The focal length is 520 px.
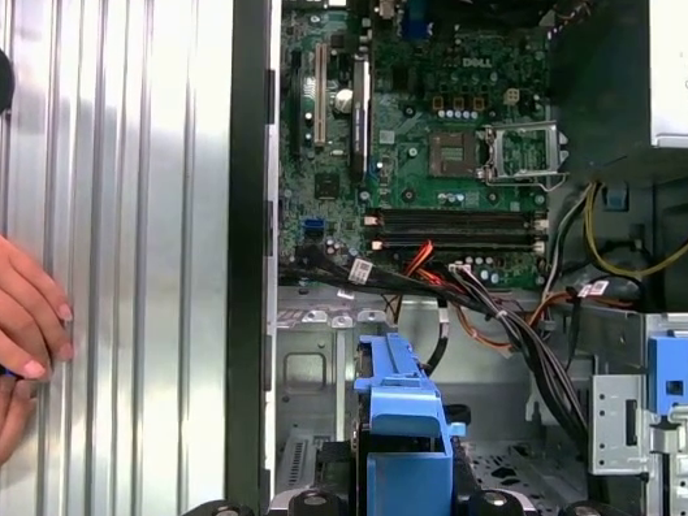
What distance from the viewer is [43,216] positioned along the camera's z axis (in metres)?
0.46

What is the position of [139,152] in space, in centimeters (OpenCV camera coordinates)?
(-18.1, -9.3, 46.3)

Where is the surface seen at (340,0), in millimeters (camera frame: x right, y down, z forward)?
(-3, -220, 440)

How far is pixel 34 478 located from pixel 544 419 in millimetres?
435

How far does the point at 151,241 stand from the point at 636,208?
44.2 centimetres

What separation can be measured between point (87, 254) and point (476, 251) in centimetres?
34.0

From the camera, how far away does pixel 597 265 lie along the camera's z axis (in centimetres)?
43.2

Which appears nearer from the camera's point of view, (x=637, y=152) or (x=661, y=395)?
(x=661, y=395)

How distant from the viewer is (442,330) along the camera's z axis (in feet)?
1.31

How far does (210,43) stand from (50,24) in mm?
141

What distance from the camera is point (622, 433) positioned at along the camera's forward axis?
1.004 feet

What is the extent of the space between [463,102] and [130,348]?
1.194 feet

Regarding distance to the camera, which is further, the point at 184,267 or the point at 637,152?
the point at 184,267

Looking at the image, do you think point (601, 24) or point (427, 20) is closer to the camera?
point (601, 24)

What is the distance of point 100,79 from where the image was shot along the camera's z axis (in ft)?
1.52

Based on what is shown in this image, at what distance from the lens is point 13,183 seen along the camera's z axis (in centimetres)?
45.8

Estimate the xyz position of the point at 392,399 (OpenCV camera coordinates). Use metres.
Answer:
(0.012, 0.035, 0.126)

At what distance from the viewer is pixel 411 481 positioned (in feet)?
0.39

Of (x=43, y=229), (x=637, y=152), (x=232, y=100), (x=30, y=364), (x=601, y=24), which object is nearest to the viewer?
(x=232, y=100)

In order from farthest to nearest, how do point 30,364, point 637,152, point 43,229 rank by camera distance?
1. point 43,229
2. point 30,364
3. point 637,152

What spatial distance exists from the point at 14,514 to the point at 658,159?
0.59 metres

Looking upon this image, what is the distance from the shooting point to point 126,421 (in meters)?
0.46

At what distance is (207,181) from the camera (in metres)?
0.46
